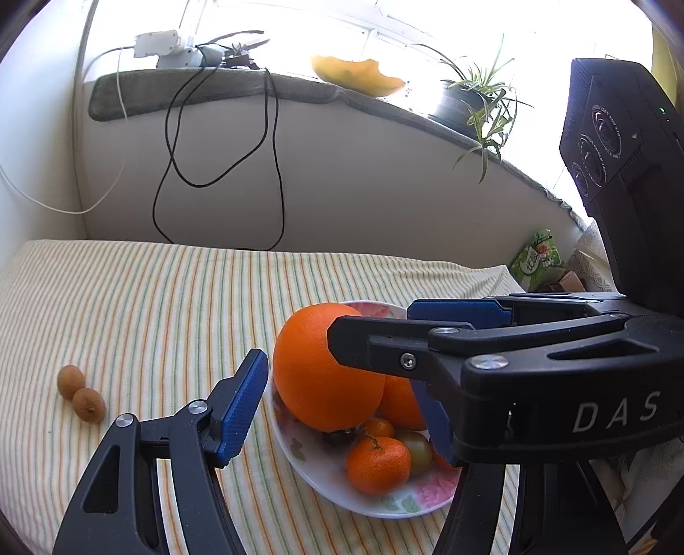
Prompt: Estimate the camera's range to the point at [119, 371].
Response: 0.141 metres

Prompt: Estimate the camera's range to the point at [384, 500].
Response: 0.116 metres

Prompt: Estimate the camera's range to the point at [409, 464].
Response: 0.121 metres

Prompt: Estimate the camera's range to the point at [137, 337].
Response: 0.167 metres

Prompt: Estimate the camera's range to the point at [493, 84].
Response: 0.410 metres

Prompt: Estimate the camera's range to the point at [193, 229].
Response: 0.433 metres

